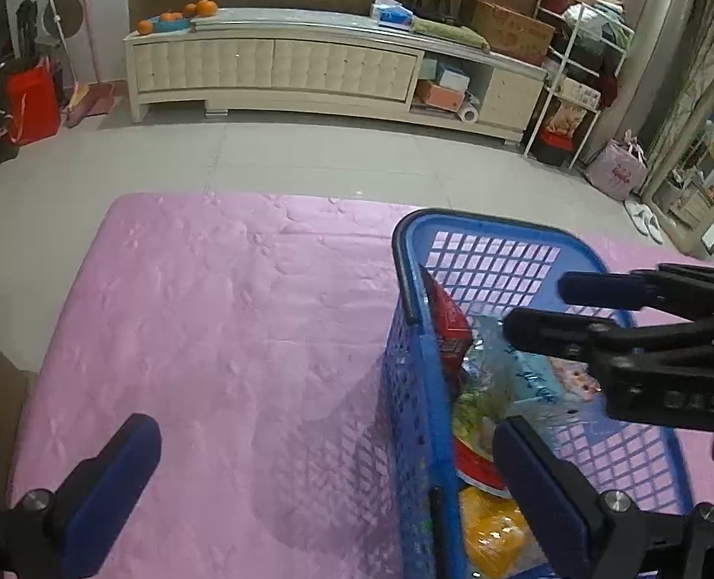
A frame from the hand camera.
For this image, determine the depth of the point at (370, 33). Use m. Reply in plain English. I'd say 1.18 m.
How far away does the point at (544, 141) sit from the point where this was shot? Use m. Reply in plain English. Depth: 1.54 m.
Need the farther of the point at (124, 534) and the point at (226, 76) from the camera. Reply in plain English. The point at (226, 76) is deeper.
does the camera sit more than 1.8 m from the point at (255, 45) no
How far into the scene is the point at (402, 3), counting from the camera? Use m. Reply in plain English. Maybe 1.36 m.
